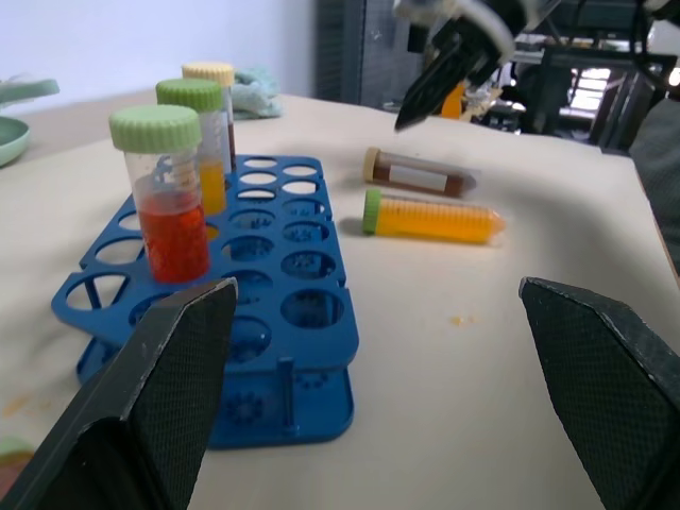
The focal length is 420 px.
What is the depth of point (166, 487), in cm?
6.4
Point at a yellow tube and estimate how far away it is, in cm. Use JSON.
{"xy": [393, 217], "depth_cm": 33.7}
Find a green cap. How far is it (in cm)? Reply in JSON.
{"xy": [142, 130], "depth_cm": 15.8}
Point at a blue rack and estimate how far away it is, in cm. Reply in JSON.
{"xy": [287, 392], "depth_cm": 16.6}
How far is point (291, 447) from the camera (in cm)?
17.7
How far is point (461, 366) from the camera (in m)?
0.220
